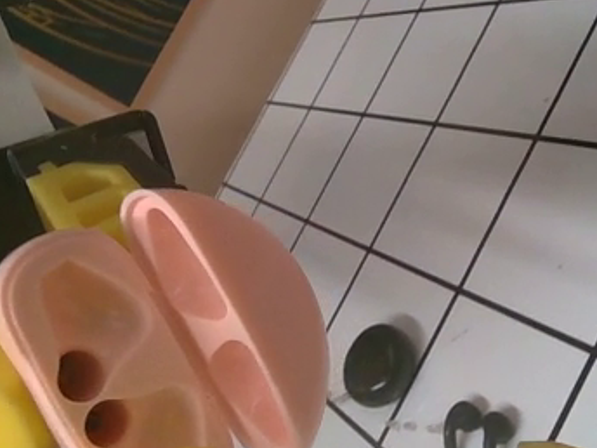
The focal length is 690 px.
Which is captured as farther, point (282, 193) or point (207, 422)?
point (282, 193)

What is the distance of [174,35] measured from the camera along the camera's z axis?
2.498 ft

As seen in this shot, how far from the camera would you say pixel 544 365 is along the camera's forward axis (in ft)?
1.046

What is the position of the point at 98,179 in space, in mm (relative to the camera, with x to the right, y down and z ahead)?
(-44, -10, 154)

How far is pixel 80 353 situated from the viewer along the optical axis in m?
0.105

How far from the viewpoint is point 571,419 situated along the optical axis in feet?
0.968

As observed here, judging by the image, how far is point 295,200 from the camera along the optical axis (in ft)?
1.955

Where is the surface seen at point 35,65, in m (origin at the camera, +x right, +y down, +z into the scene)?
(-0.264, -0.161, 0.713)

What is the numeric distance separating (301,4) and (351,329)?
48.5 centimetres

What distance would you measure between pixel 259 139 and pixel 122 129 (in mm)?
550

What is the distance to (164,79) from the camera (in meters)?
0.766

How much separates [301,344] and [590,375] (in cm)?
23.8

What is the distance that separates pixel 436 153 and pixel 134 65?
1.356 feet

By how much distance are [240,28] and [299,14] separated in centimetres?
7.5

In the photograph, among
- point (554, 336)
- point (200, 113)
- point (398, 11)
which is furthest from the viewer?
point (200, 113)

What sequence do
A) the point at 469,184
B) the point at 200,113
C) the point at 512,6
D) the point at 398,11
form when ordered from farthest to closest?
the point at 200,113 > the point at 398,11 > the point at 512,6 > the point at 469,184

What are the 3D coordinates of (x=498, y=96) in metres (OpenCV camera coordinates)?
(0.130, -0.083, 0.436)

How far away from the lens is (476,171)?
42.2 centimetres

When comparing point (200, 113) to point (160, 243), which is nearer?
point (160, 243)

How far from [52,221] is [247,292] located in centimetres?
5.9

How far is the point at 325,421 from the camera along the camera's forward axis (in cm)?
43.4

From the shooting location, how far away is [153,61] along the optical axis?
75.8 cm

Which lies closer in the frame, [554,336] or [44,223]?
[44,223]
